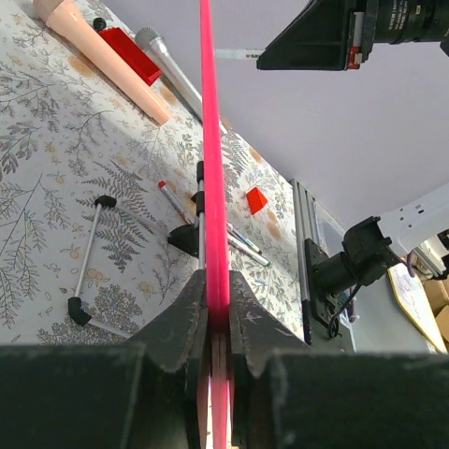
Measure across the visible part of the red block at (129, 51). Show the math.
True size ≈ 10.2 cm
Edges: (107, 28), (156, 79)
Size in pixels = sqrt((156 - 107)^2 + (79 - 28)^2) = 71 px
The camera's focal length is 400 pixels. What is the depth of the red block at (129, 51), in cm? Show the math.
Distance = focal length * true size / size in pixels = 400 * 10.2 / 71 = 57.5 cm
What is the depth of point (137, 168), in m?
0.523
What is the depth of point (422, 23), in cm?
36.9
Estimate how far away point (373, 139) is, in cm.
89.0
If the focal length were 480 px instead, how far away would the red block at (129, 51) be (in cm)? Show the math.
Distance = focal length * true size / size in pixels = 480 * 10.2 / 71 = 69.0 cm
